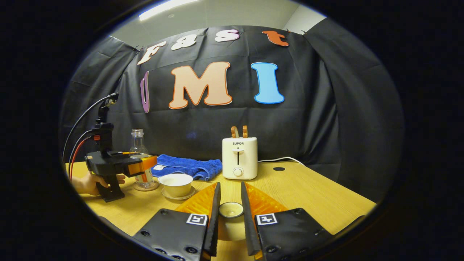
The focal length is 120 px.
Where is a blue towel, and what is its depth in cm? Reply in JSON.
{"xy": [203, 170], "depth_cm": 40.7}
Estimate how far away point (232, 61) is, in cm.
58.5
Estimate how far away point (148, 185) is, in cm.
24.9
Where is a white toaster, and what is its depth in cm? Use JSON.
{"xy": [239, 147], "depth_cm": 38.3}
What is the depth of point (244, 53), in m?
0.579
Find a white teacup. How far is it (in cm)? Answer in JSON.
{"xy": [176, 181], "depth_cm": 25.7}
